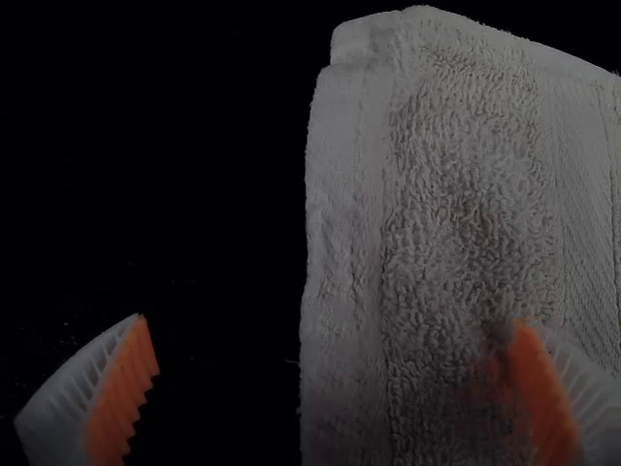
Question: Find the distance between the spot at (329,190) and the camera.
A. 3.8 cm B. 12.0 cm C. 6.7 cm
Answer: B. 12.0 cm

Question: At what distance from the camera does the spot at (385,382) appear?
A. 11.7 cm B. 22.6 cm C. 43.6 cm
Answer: A. 11.7 cm

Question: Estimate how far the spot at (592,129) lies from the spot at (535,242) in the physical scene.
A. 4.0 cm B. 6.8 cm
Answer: A. 4.0 cm

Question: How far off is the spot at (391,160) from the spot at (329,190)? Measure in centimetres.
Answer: 1.6 cm

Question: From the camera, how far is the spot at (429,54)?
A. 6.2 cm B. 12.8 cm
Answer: B. 12.8 cm

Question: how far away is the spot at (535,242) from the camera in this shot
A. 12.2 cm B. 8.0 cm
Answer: A. 12.2 cm

